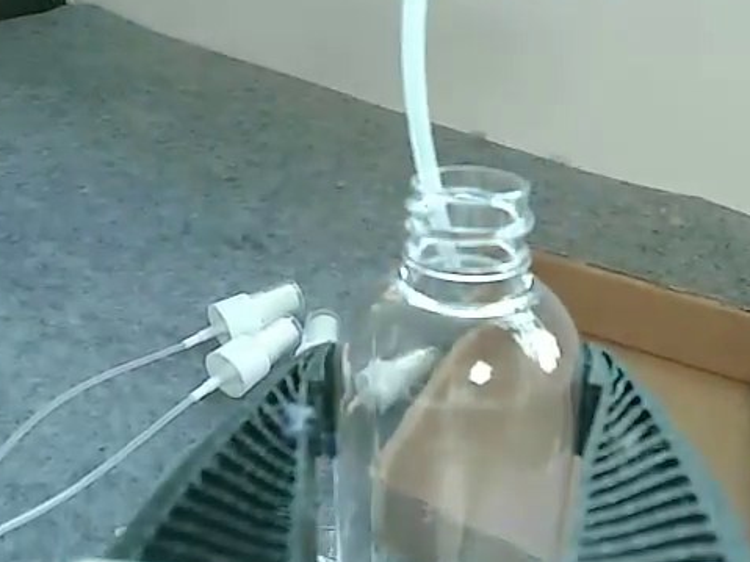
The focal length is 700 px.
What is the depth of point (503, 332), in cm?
10.4
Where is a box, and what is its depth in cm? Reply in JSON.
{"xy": [746, 382], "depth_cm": 33.9}
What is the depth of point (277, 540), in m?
0.086
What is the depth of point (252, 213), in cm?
42.6
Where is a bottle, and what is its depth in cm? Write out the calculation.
Pixel: (461, 385)
Edge pixels: (340, 383), (578, 391)
Size in pixels = sqrt((578 - 340)**2 + (391 - 383)**2) = 238 px
True size ~ 3.8 cm
Depth = focal length * true size / size in pixels = 700 * 3.8 / 238 = 11.2 cm
